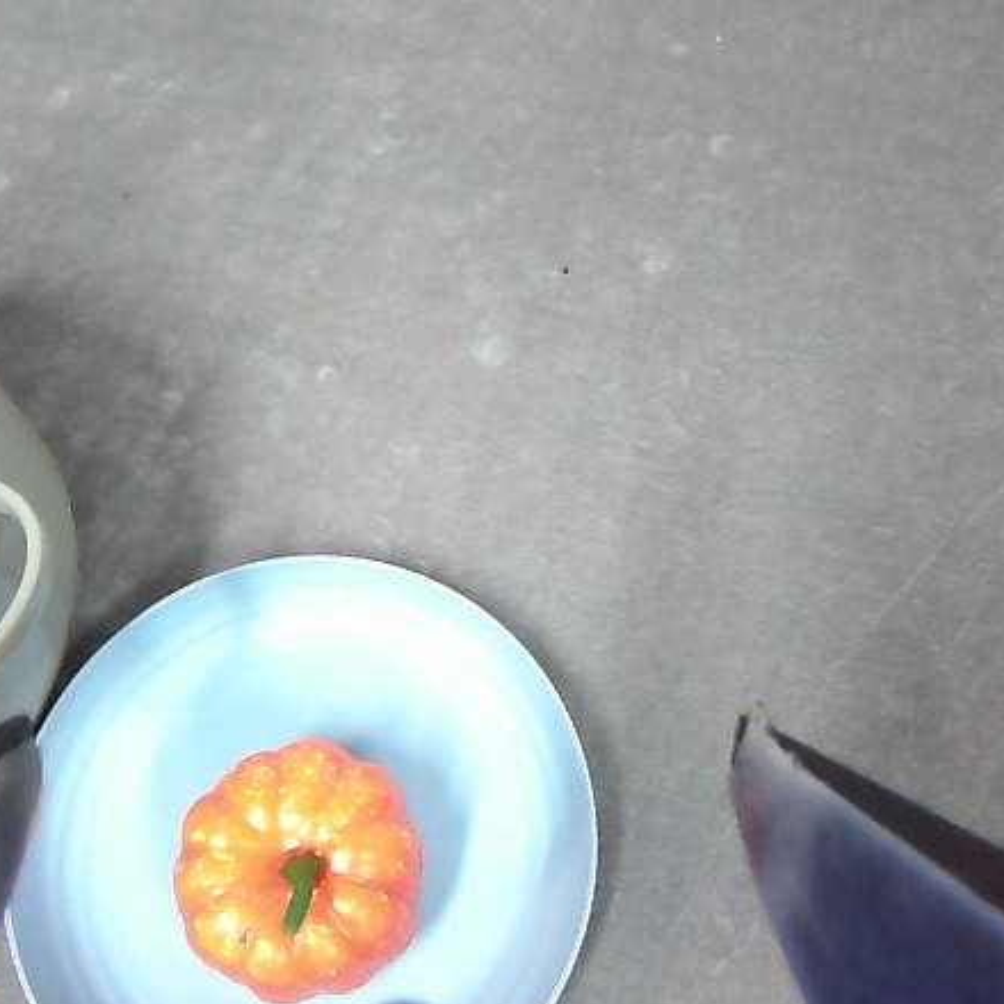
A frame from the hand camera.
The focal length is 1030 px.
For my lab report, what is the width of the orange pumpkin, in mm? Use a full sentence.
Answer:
To fit around the orange pumpkin, the fingers should spread 74 millimetres.
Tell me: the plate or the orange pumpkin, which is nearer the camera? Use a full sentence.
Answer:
Depth-wise, of the plate and the orange pumpkin, the nearer is the orange pumpkin.
